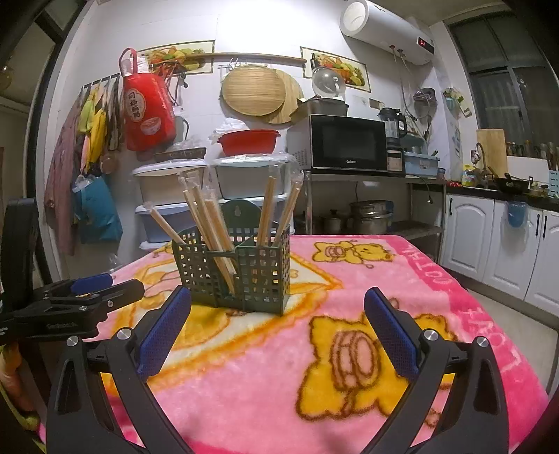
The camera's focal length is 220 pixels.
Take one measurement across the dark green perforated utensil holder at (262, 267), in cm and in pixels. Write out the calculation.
Actual size ≈ 17.3 cm
Edges: (226, 307), (236, 200)
Size in the image = √((236 − 226)² + (307 − 200)²) = 107 px
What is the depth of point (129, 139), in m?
0.815
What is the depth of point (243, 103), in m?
1.059
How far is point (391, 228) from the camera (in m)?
1.338
